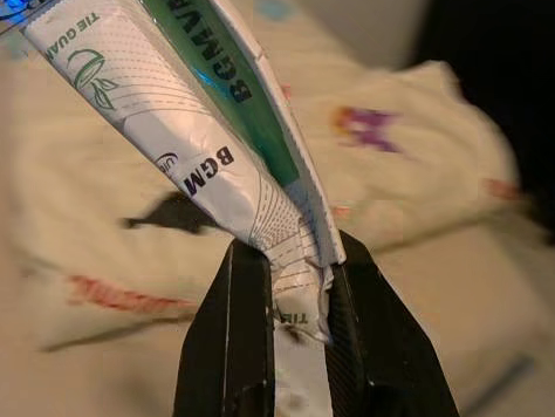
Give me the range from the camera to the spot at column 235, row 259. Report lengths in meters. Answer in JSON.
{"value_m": 0.087}
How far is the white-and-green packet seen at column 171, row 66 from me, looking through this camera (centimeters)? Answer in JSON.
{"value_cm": 8.5}
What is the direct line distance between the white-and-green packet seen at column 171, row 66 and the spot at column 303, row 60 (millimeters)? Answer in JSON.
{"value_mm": 876}
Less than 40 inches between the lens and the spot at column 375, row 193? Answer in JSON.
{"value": true}
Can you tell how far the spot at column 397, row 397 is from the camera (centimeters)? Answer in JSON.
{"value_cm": 7.0}
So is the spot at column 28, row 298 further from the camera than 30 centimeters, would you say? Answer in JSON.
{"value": true}
